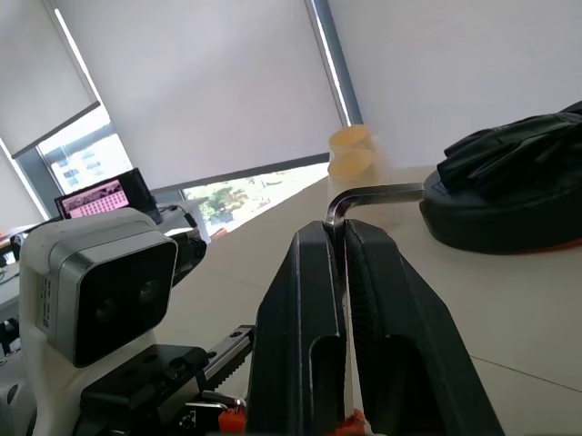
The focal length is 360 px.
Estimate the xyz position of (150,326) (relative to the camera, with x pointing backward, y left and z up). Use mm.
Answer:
(-140, 53, -43)

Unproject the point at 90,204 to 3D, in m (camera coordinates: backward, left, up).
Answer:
(-1.428, 0.782, 0.053)

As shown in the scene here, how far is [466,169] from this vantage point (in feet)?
1.220

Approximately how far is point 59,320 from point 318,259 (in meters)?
0.092

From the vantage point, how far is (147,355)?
0.483 feet

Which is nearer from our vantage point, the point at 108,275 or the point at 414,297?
the point at 414,297

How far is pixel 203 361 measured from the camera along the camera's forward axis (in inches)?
5.71

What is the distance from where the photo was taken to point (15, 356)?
0.168 metres

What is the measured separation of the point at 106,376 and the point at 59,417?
0.062ft

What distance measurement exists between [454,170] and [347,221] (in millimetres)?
330

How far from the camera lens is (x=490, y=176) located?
335 millimetres

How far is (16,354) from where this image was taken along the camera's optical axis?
6.71 inches

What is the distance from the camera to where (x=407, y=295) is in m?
0.066

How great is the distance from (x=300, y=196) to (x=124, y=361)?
58.3 centimetres

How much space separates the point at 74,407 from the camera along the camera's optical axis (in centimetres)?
12.9

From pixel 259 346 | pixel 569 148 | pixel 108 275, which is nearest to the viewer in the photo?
pixel 259 346

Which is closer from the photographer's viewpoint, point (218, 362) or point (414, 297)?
point (414, 297)

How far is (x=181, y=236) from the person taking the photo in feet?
0.557

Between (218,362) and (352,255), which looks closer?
(352,255)

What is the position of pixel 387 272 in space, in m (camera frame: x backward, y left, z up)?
(-0.070, -0.020, -0.011)

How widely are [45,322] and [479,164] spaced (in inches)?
15.09

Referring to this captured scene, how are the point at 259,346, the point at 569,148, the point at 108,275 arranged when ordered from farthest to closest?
the point at 569,148, the point at 108,275, the point at 259,346

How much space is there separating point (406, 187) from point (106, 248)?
0.322 feet
